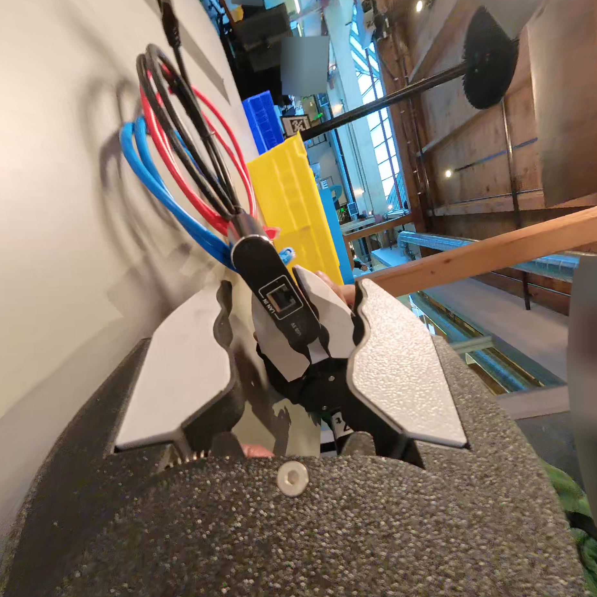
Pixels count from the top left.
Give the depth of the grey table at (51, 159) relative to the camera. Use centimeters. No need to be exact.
11 centimeters from the camera.
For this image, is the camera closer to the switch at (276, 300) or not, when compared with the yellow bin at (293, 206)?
Yes.
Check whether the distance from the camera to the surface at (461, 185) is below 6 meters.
Yes.
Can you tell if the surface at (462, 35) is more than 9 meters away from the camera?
No.
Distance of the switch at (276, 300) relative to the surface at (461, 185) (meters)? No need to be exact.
roughly 5.78 meters
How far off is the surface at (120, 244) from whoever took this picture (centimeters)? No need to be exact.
Depth: 14 centimeters.
